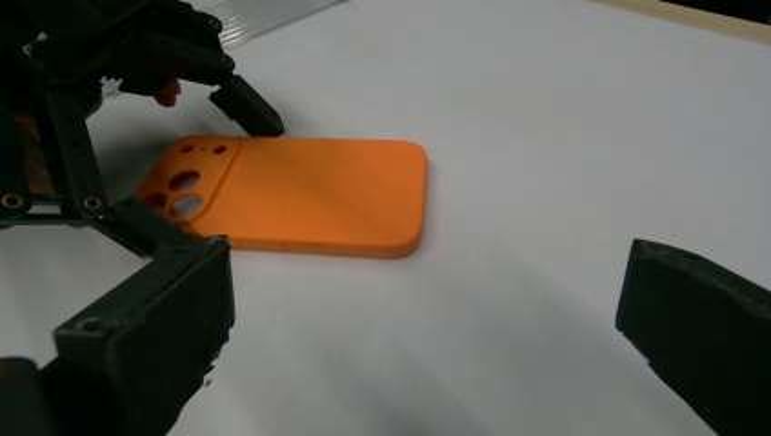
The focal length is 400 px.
Operator: Guess the length of the case seen at (300, 195).
Robot: approximately 15.1 centimeters
